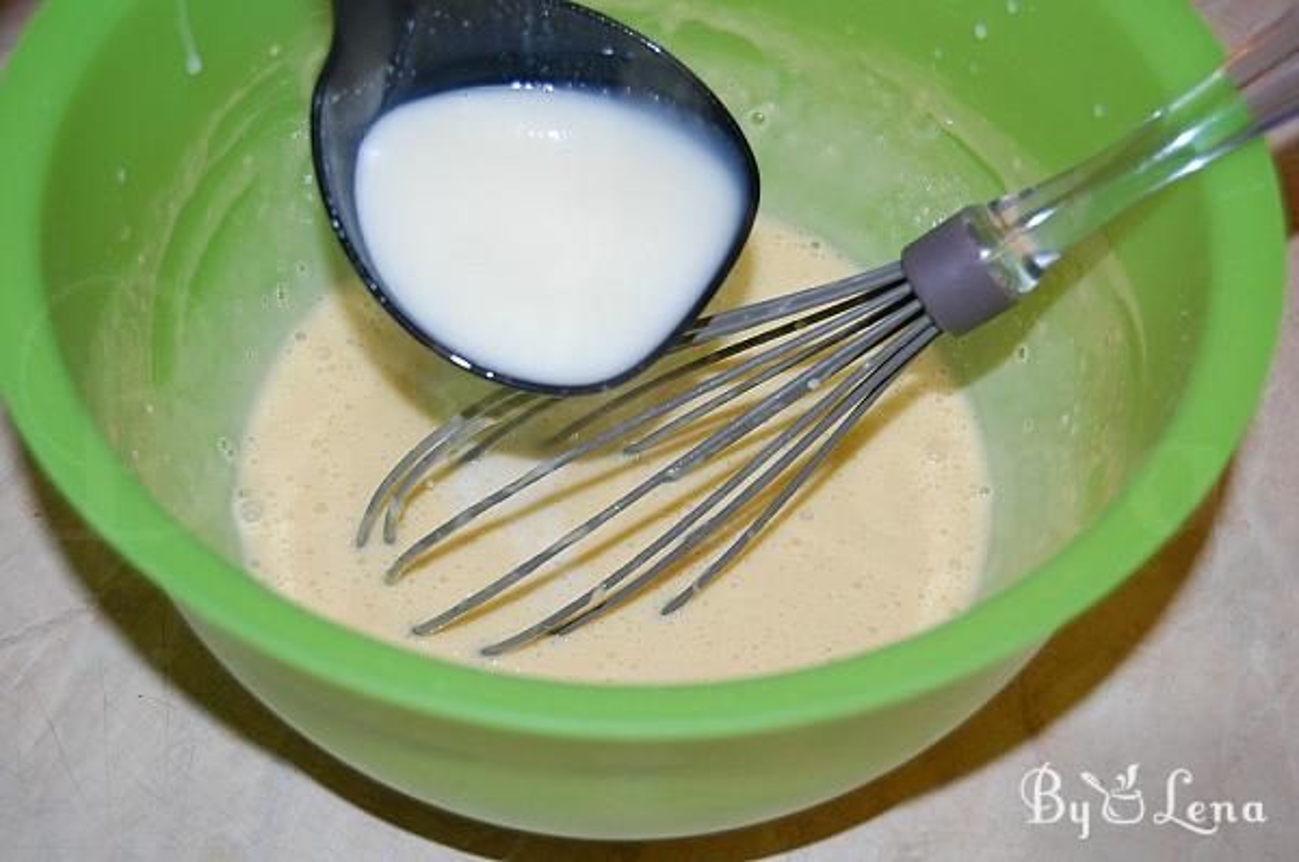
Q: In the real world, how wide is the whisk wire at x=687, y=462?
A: 0.2 cm
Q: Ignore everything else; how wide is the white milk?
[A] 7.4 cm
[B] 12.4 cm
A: A
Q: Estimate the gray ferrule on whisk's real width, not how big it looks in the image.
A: 2.0 cm
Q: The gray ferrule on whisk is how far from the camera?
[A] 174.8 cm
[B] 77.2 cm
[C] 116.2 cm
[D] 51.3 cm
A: D
